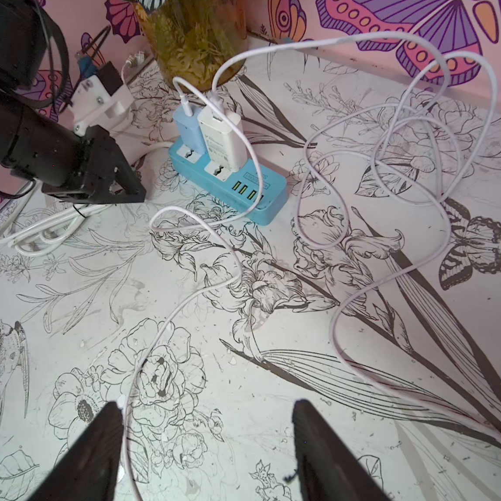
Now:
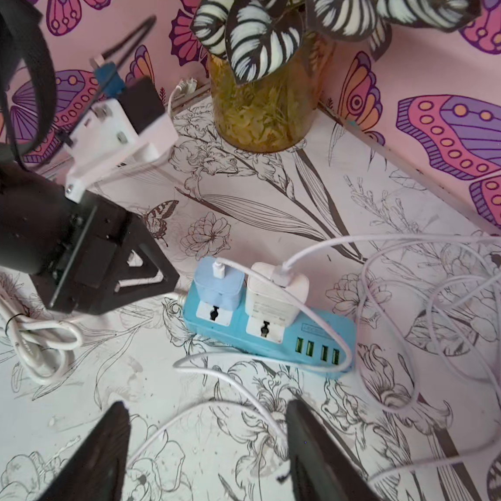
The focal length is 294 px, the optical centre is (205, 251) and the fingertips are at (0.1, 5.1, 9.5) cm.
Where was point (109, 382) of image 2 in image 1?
[120, 302]
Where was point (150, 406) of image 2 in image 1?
[156, 309]
